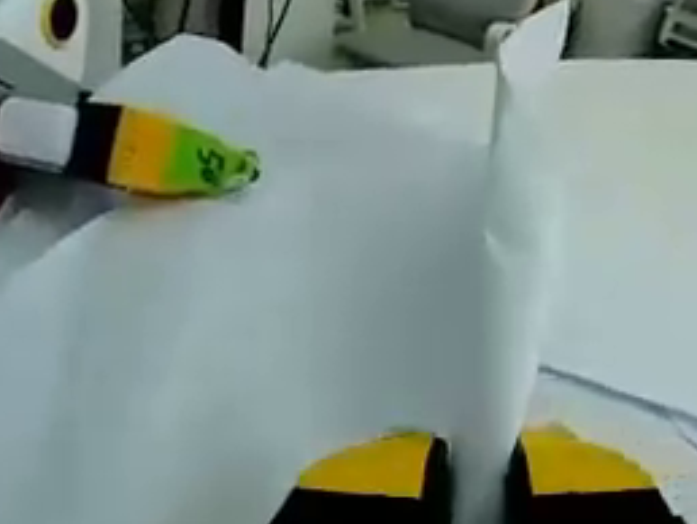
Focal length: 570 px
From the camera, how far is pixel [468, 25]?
1.87 m
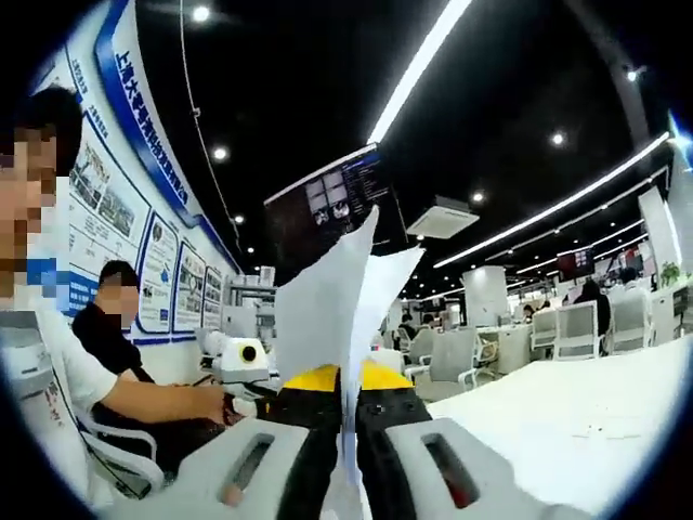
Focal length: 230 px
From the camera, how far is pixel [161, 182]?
1.52 m
